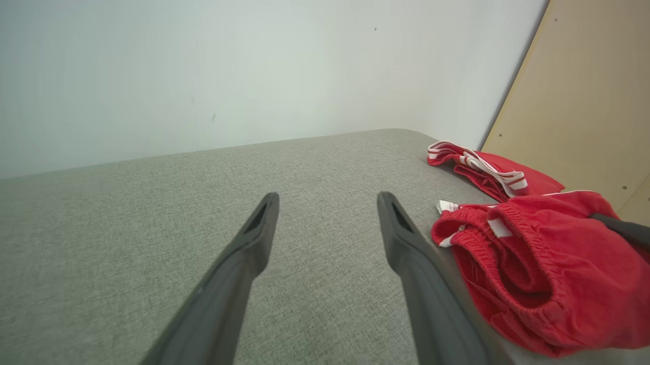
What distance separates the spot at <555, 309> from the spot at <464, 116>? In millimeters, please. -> 939
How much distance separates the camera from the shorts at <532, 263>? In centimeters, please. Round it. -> 17
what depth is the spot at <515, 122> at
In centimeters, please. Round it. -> 96
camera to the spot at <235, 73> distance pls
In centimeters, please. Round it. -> 45
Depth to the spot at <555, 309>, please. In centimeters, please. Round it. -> 14
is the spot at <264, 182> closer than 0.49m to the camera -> Yes
